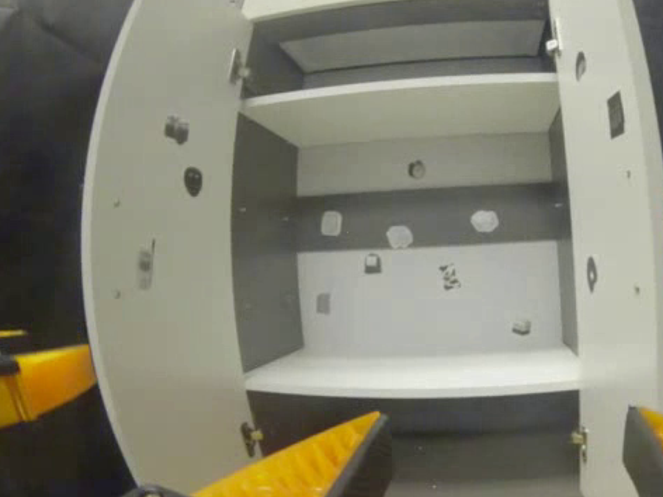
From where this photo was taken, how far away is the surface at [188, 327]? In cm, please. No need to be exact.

It's about 50 centimeters away.

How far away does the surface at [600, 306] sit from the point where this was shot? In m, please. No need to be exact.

0.35 meters, roughly.

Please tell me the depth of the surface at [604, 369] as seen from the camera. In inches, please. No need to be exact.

About 13 inches from the camera.

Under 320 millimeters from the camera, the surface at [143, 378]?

No

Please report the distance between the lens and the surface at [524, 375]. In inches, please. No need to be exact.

About 21 inches from the camera.

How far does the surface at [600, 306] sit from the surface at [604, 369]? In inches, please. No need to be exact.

Around 3 inches.

